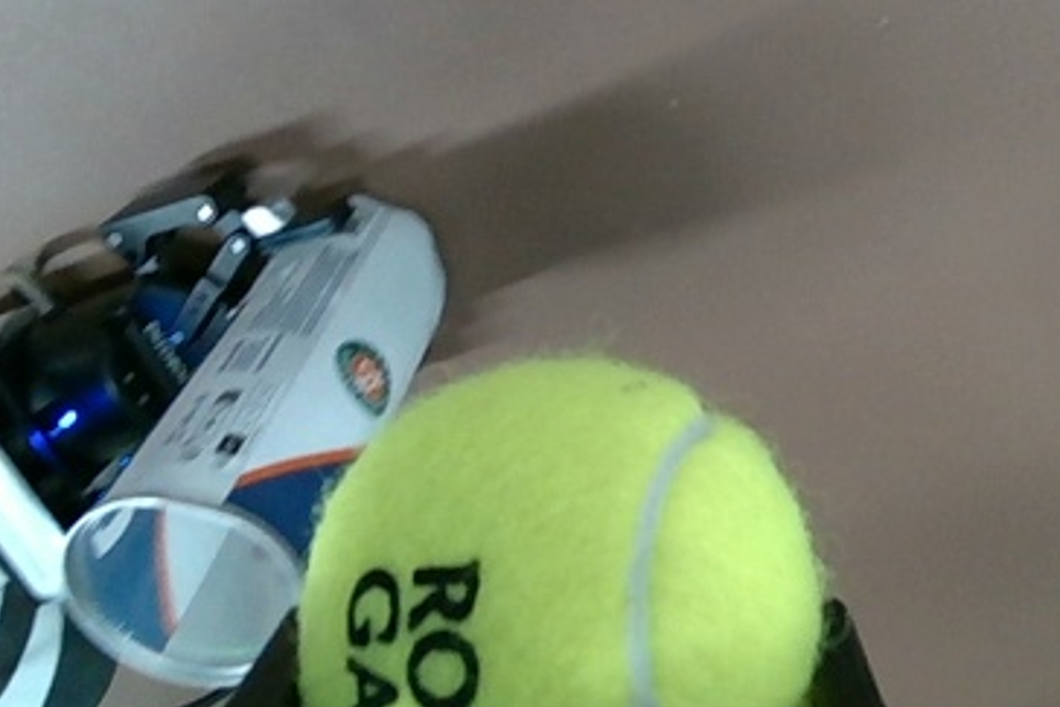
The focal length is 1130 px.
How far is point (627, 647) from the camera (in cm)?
11.6
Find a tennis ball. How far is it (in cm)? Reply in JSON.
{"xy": [560, 612], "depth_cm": 11.7}
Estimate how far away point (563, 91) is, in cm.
46.0
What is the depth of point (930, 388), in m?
0.525
